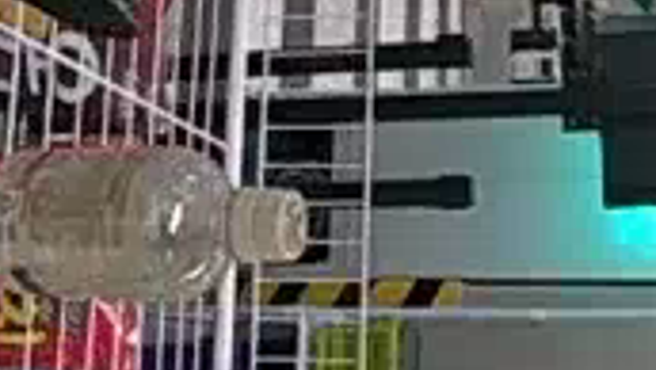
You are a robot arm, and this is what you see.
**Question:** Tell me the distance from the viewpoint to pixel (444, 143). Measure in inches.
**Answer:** Maybe 94.6 in.

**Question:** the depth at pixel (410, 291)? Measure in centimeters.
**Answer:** Roughly 222.8 cm from the viewpoint.

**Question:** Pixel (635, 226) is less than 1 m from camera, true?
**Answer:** no

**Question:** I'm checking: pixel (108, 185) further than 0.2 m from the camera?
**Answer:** yes

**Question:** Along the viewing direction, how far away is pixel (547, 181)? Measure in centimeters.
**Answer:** Roughly 224.0 cm from the viewpoint.

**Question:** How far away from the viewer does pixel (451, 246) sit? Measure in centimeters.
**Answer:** 228.5 cm or so.

